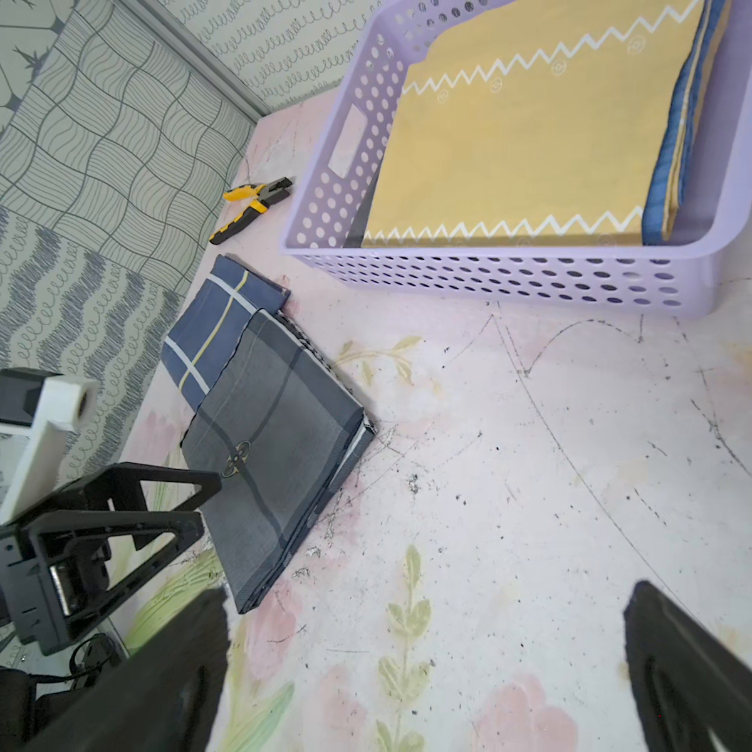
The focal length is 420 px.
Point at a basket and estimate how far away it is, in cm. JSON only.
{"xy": [642, 277], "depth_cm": 21.2}
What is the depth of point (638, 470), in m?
0.23
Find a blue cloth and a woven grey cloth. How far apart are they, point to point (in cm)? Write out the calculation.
Blue cloth: pixel (236, 293), depth ≈ 55.1 cm
Woven grey cloth: pixel (278, 432), depth ≈ 41.3 cm
Gap in the image plane ≈ 18.1 cm
Depth gap = 55.1 - 41.3 = 13.8 cm
Distance = √(gap in the image plane² + depth gap²) = √(18.1² + 13.8²) = 22.8 cm
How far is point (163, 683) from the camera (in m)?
0.07
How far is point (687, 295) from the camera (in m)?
0.21
